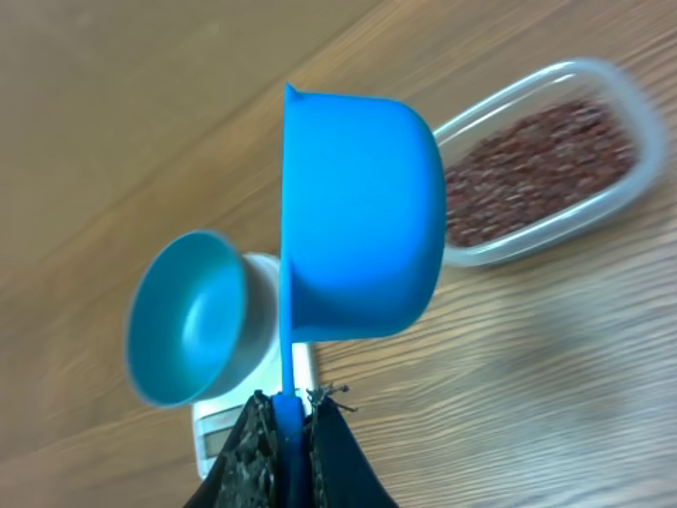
From the camera's viewpoint, is the surface at (507, 127) closer in than the surface at (193, 347)? yes
If you stretched a string from the surface at (454, 414) straight to the surface at (213, 34), how long would it be? 507 mm
The surface at (523, 380) vs the surface at (213, 34): is the first one nearer the camera? yes
what is distance of the surface at (454, 414) to the camera 362 mm
For the surface at (160, 33) and the surface at (401, 428), whose distance to the camera is larger? the surface at (160, 33)
